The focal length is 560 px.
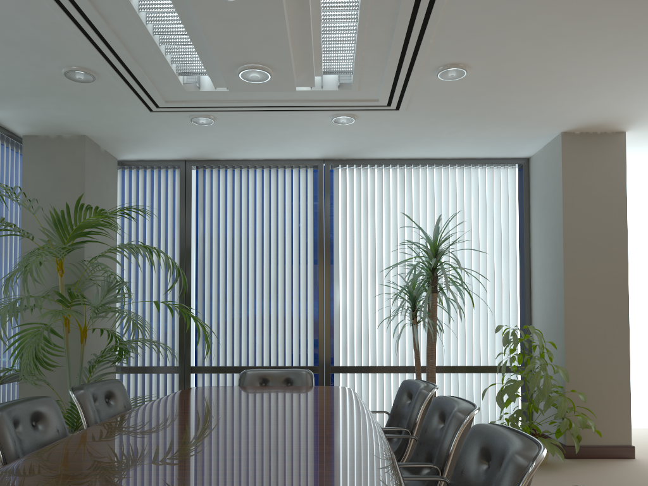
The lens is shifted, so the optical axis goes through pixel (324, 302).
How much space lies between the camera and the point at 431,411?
10.2ft

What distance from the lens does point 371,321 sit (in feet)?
20.3

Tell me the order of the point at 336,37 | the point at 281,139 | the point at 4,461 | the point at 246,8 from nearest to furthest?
the point at 4,461 < the point at 246,8 < the point at 336,37 < the point at 281,139

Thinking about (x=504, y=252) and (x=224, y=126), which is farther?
(x=504, y=252)

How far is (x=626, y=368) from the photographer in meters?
5.17

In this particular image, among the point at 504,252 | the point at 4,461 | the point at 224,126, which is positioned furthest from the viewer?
the point at 504,252

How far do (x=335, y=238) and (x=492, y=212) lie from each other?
1.76 m

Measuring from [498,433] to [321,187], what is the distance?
4.38 meters

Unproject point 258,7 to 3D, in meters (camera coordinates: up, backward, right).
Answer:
(1.48, -2.80, -0.33)

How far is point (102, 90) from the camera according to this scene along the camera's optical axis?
4.27 metres

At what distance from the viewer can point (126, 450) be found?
229 cm

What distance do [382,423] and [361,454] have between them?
4.00 m

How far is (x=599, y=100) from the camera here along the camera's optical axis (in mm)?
4492

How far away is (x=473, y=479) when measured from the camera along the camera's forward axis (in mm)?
2189

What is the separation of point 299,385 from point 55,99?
303cm

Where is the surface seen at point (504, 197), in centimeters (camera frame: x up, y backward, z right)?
(116, -619, 200)

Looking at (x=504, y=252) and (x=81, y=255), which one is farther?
(x=504, y=252)

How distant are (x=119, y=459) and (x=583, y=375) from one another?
4393mm

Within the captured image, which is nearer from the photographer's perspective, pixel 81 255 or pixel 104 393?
pixel 104 393

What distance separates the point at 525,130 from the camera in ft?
17.1

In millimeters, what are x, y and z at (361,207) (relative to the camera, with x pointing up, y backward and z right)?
(1053, -6178, 410)

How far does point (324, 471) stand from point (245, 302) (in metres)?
4.33

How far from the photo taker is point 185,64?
397cm
